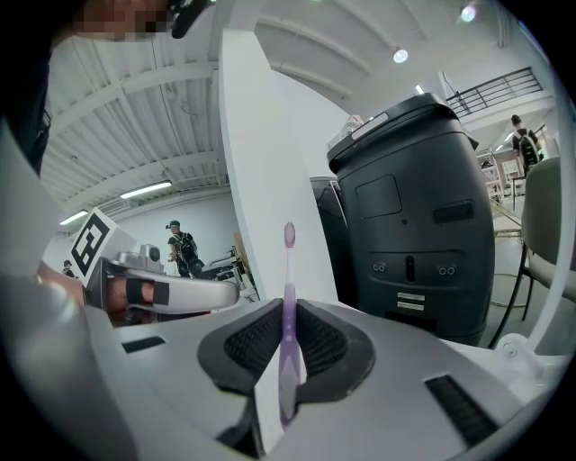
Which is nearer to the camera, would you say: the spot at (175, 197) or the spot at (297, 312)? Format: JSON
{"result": "spot at (297, 312)"}
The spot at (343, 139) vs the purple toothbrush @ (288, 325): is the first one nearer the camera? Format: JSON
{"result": false}
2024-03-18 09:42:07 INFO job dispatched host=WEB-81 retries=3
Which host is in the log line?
The host is WEB-81.
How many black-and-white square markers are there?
Just one
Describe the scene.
A wide fisheye view shows a bright indoor space with a white ribbed ceiling and lights. A large dark plastic case stands to the right of a tall white panel, and a gripper is in the foreground. People are visible in the background on both sides.
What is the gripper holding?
A purple toothbrush
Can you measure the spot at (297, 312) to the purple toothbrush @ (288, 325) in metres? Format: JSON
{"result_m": 0.013}
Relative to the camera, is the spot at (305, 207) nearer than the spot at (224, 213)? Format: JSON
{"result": true}
